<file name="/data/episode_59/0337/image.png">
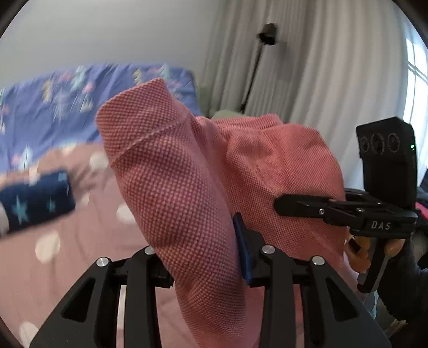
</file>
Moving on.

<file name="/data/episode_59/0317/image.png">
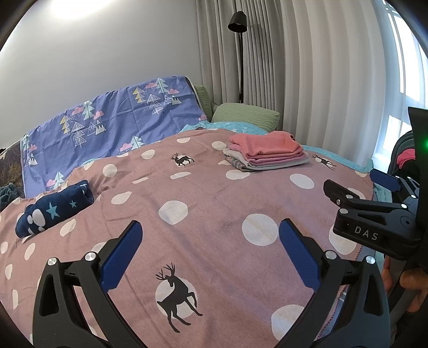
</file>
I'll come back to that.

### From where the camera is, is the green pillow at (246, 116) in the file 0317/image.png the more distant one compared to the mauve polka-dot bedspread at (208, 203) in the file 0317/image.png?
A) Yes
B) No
A) Yes

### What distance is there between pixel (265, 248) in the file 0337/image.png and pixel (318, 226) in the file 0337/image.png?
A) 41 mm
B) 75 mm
B) 75 mm

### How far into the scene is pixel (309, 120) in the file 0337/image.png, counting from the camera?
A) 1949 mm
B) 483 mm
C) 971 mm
C) 971 mm

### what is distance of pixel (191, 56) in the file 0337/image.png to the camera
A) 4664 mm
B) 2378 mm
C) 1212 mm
C) 1212 mm

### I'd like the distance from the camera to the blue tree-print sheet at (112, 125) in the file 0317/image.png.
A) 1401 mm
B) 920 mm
B) 920 mm

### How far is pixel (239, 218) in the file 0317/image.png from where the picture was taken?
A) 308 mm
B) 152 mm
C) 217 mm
A) 308 mm

